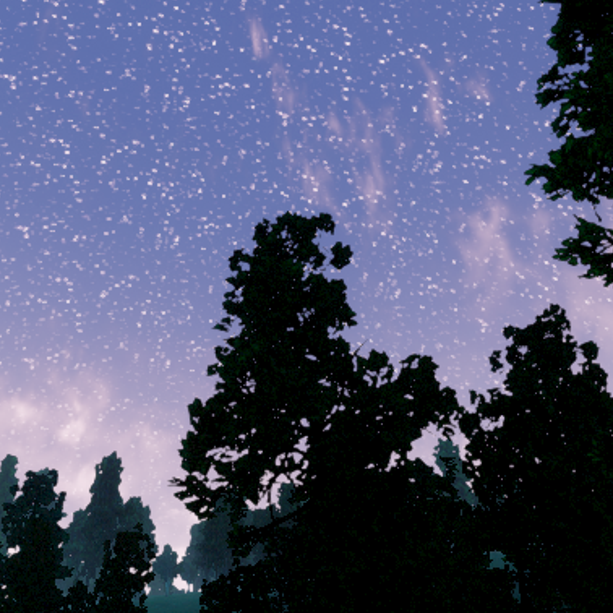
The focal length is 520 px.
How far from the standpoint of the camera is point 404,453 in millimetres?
28171

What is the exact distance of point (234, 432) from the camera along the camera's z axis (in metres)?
34.1

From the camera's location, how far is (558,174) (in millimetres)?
11624

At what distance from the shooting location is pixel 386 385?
3493cm

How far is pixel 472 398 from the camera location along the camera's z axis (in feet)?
97.4

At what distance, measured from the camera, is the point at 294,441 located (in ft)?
120
